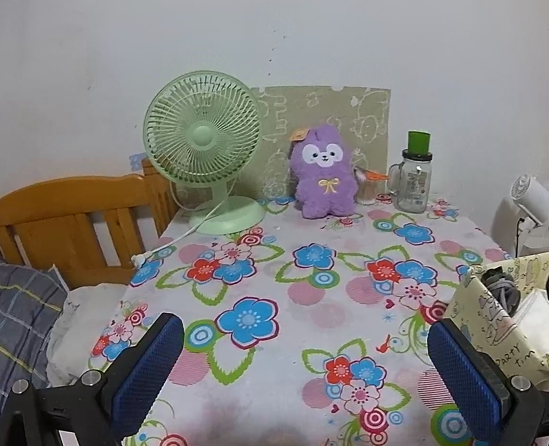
How far off is the surface at 506,316 from whoever took this picture? Tell me briefly. Maybe 20.0 cm.
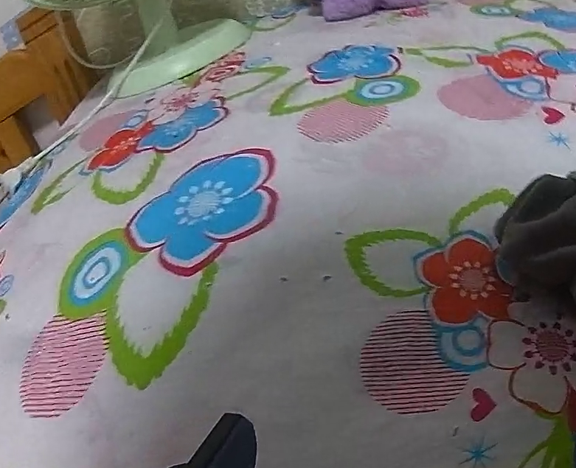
How far off is the surface at 268,234 from whoever took this picture? Tell me briefly. Maybe 20.2 cm.
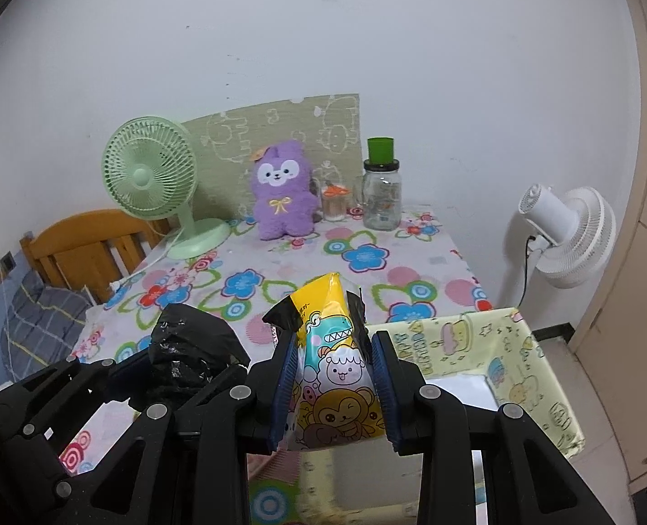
How far off is the surface at 225,444 from whoever took this picture? Tell me briefly. Maybe 5.6 cm.
